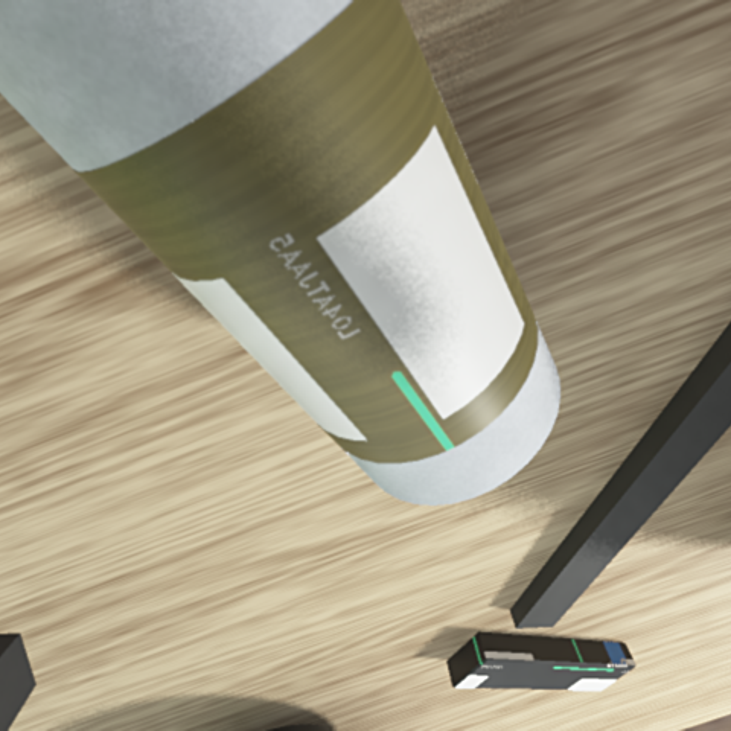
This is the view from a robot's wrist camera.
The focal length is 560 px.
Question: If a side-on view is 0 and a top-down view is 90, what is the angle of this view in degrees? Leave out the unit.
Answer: 50

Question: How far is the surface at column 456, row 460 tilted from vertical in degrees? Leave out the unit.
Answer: 89

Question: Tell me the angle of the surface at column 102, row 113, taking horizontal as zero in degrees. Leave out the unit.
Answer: 22

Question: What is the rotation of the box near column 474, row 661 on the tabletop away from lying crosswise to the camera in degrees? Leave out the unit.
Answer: 27

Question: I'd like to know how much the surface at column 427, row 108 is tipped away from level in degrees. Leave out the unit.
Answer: 61

